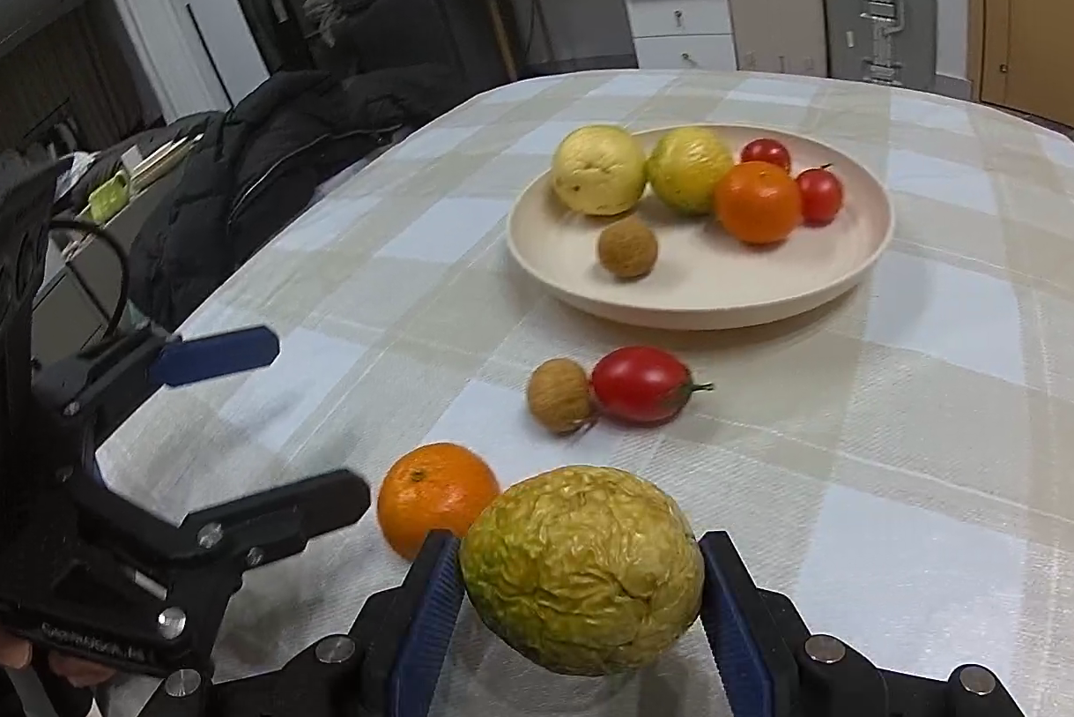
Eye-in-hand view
Operator: For a 20 mm opening, is the red tomato near x=642, y=386 narrow enough? (Y/N)
Robot: N
Operator: How wide should I open the fingers to get around the wrinkled yellow-green fruit near x=584, y=565? Report lengths in millimeters. Reply in plain English.
Robot: Something like 44 mm.
Operator: Which has the larger distance to the camera, the plate or the dark jacket near x=261, y=163? Reply in plain English.
Robot: The dark jacket, by depth.
